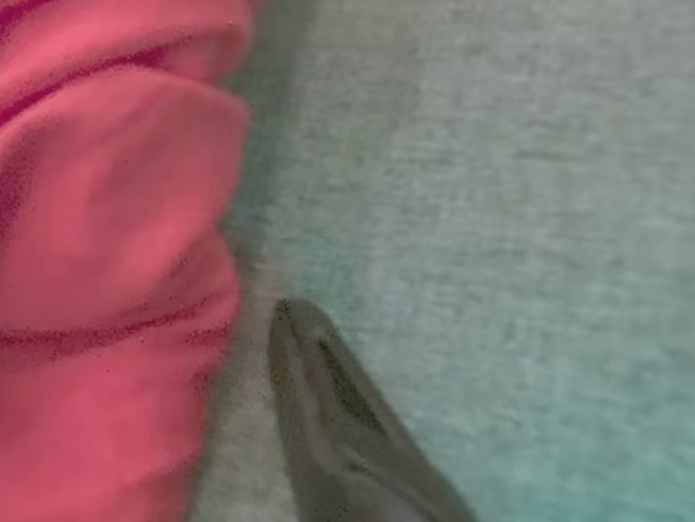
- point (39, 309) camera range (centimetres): 8.7
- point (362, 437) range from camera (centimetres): 8.6
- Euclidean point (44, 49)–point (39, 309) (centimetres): 2.9
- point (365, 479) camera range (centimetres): 8.3
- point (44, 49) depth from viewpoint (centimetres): 8.5
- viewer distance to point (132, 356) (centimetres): 9.1
